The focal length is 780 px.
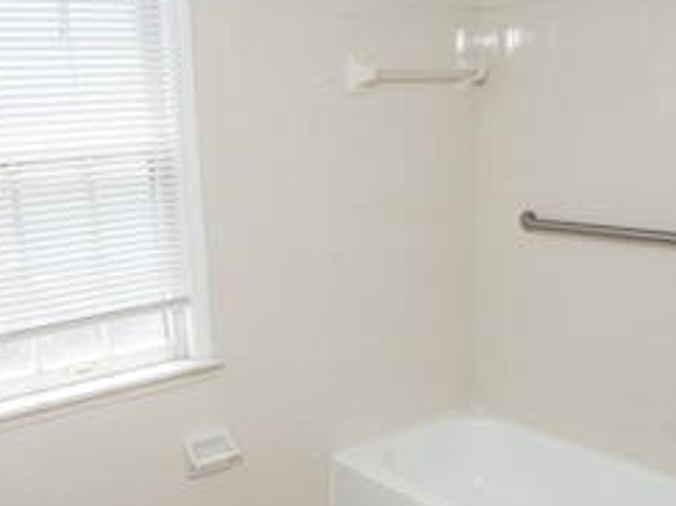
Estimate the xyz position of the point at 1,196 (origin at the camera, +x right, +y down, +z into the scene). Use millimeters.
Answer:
(-838, -131, 1926)

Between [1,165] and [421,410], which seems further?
[421,410]

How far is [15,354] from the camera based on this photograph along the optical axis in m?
2.04

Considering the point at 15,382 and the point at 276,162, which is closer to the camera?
the point at 15,382

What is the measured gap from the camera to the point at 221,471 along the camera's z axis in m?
2.40

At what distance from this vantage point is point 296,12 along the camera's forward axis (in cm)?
239

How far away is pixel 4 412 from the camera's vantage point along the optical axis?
6.36 ft

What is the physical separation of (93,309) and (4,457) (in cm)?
46

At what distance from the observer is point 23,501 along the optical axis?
6.56ft

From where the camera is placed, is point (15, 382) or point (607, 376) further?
point (607, 376)

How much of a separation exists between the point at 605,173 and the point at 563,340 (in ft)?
1.91

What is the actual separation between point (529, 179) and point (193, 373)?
4.43 feet

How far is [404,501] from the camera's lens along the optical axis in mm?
2405

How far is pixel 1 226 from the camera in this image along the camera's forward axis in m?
1.93

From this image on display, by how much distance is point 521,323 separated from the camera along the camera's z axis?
114 inches

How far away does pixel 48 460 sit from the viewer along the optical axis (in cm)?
204

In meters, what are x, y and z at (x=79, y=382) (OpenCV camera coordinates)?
(-0.73, 0.37, 2.12)

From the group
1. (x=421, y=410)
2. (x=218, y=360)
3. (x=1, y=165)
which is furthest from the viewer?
(x=421, y=410)

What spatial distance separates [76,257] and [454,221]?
4.63ft

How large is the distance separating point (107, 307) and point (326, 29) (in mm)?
1059

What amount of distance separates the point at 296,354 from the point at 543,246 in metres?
0.96

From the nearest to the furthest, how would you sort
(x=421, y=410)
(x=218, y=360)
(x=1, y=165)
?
(x=1, y=165) → (x=218, y=360) → (x=421, y=410)

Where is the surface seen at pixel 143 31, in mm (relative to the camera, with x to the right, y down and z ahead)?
(-517, -560, 2124)
